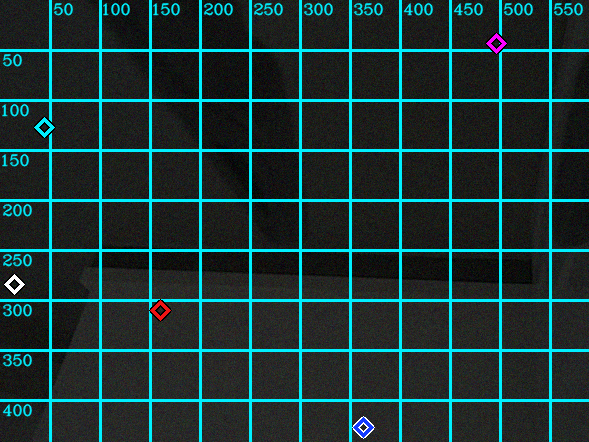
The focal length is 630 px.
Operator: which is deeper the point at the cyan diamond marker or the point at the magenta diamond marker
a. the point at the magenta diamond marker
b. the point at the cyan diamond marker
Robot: b
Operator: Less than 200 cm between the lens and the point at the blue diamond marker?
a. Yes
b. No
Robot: a
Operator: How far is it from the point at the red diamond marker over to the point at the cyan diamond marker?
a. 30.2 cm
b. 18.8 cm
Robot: a
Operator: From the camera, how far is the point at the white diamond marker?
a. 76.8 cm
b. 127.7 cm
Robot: b
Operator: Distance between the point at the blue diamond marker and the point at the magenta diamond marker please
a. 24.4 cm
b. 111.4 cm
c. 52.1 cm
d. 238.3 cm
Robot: c
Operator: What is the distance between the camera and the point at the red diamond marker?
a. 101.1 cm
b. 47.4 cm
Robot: a
